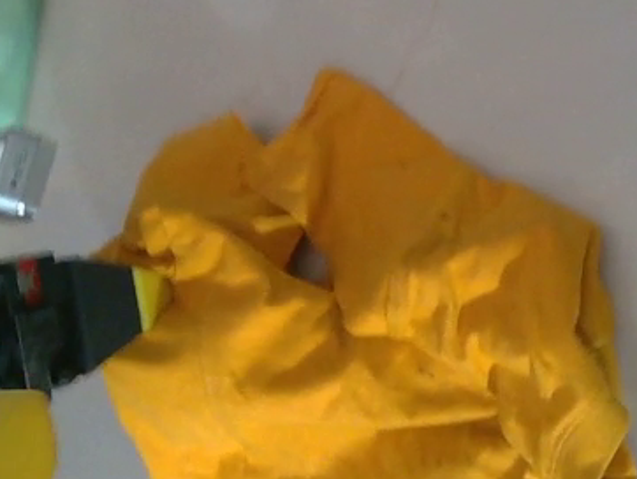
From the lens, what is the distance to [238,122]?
0.46 metres

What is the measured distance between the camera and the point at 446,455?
0.36 metres

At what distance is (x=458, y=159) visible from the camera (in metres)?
0.38

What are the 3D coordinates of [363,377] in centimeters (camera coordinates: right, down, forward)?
(2.4, 7.2, 36.9)

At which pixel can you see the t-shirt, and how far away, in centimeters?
(396, 356), 37.0 centimeters

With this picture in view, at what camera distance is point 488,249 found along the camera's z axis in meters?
0.33

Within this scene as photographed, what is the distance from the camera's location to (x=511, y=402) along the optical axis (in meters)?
0.32

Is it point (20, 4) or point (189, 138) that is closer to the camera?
point (189, 138)

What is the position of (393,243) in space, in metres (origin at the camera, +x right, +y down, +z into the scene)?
(0.040, 0.002, 0.370)

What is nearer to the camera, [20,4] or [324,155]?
[324,155]

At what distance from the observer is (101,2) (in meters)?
0.63

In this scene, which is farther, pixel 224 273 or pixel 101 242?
pixel 101 242

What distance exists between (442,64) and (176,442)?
0.27 metres

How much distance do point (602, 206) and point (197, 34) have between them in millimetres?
345

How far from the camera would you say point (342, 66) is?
44.3 centimetres

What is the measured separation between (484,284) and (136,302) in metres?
0.18

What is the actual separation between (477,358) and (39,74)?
0.54 m

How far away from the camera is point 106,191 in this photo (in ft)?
1.93
